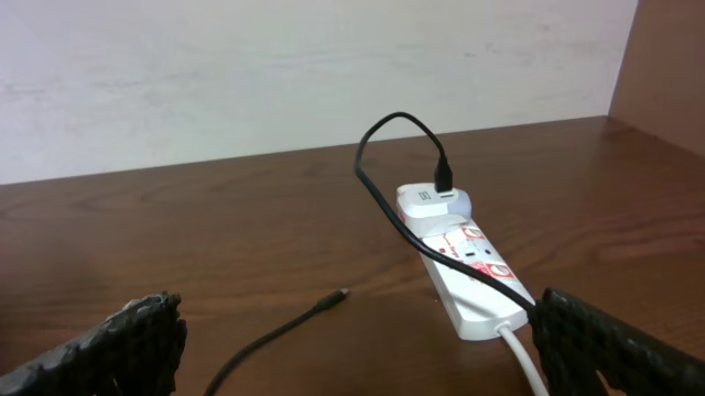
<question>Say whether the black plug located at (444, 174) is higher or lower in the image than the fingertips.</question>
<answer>Higher</answer>
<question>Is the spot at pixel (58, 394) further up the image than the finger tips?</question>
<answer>No</answer>
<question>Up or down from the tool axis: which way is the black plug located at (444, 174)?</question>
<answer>Down</answer>
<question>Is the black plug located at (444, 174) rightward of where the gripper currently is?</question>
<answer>Yes</answer>
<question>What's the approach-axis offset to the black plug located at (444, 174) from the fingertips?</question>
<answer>245 mm</answer>
